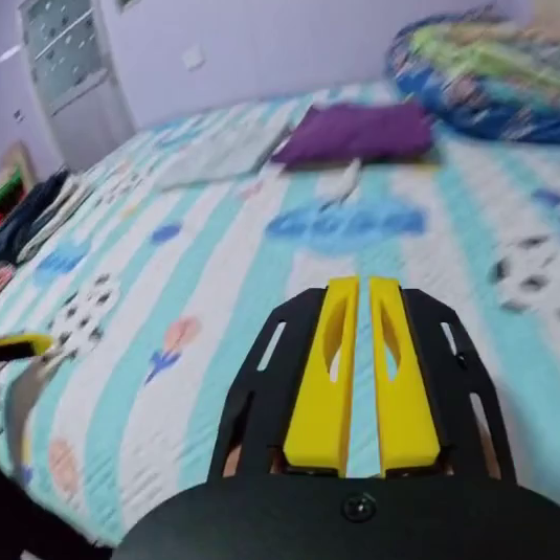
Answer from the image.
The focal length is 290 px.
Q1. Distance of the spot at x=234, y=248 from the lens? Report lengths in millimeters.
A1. 392 mm

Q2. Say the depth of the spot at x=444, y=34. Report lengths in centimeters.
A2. 65.3 cm

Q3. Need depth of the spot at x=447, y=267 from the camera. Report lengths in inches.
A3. 10.6 in

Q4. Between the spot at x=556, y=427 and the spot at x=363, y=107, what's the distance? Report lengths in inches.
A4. 25.1 in

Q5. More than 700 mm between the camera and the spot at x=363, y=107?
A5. no

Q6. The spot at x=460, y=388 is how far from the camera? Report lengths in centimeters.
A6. 6.3 cm

